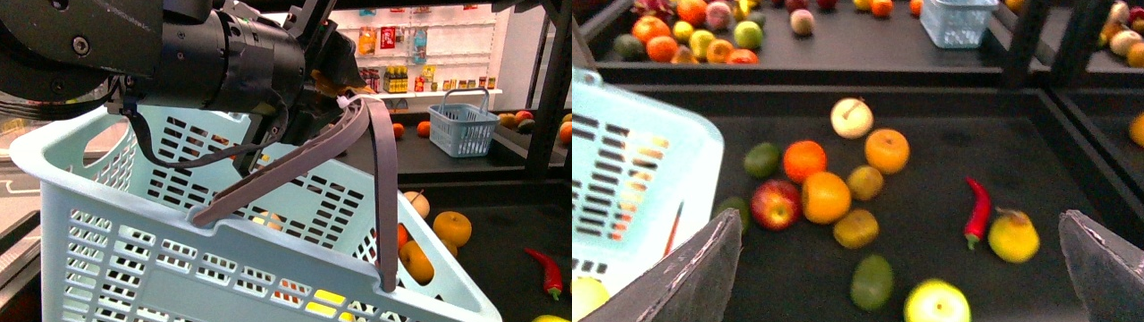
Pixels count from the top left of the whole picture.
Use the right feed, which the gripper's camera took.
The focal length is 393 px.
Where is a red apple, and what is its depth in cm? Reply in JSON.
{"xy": [775, 204], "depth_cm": 62.5}
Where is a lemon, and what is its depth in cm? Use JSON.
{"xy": [1013, 235], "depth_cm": 60.4}
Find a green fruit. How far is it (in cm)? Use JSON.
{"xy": [872, 282], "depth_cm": 53.8}
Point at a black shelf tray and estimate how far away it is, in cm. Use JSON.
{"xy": [945, 162], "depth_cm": 83.0}
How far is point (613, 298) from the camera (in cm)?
6.7
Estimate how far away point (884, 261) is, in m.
0.574
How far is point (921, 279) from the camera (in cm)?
59.7
